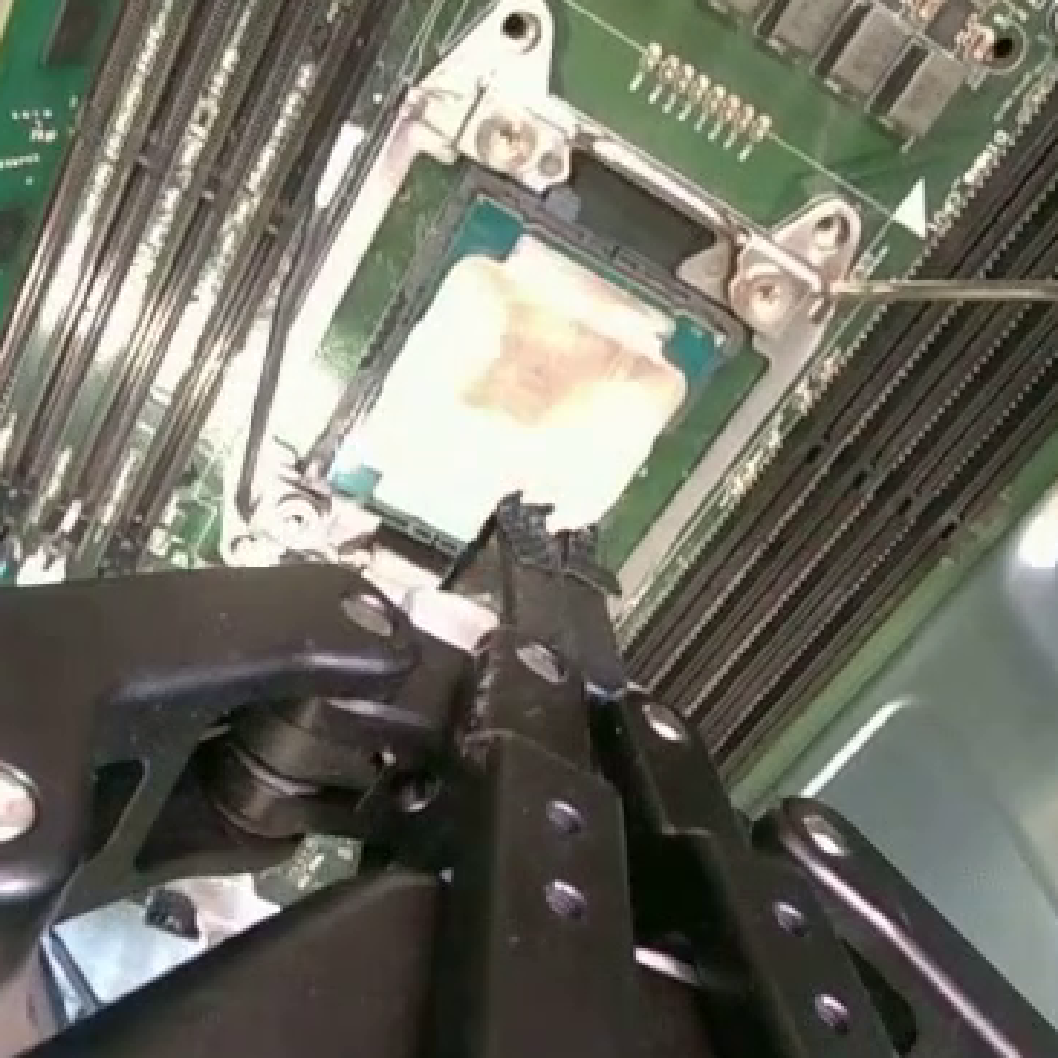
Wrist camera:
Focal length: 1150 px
<question>narrower than 0.03 m, the cpu at (x=527, y=371)? (yes/no)</question>
<answer>No.</answer>
